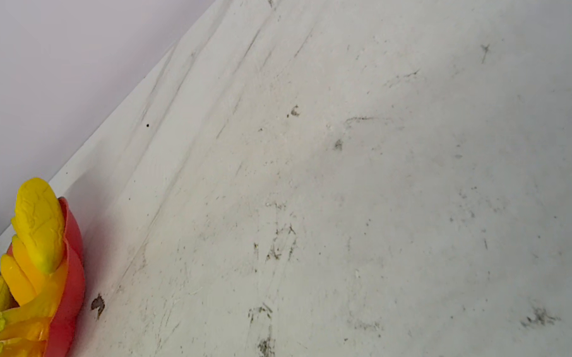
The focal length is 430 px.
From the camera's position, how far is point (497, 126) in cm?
24.6

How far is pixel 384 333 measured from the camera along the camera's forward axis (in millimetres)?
249

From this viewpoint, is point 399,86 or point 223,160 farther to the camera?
point 223,160

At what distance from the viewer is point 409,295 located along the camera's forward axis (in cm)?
24.7

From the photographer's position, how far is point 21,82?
56.2cm

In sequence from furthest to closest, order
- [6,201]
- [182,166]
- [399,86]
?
[6,201]
[182,166]
[399,86]

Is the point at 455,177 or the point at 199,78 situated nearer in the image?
the point at 455,177

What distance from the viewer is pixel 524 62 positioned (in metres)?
0.247

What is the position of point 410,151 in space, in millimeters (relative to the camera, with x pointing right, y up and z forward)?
(72, 16, 273)

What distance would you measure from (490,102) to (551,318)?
104 millimetres

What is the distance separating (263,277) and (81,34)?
41.2cm

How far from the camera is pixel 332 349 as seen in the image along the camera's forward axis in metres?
0.265

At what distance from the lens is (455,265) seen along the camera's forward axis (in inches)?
9.36

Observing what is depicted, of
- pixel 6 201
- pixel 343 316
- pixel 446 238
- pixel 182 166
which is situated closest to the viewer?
pixel 446 238

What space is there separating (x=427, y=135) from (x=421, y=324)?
0.100 metres

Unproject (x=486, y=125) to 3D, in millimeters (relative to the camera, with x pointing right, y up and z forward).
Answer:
(105, 28, 249)

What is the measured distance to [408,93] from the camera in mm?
286

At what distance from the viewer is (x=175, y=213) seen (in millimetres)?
413

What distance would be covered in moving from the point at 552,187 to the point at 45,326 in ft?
1.479

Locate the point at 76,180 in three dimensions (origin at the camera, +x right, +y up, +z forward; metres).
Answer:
(-0.323, -0.003, 0.610)

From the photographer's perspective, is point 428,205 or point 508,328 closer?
point 508,328

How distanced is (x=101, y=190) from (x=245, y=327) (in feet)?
1.066

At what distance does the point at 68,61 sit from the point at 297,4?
0.355 m
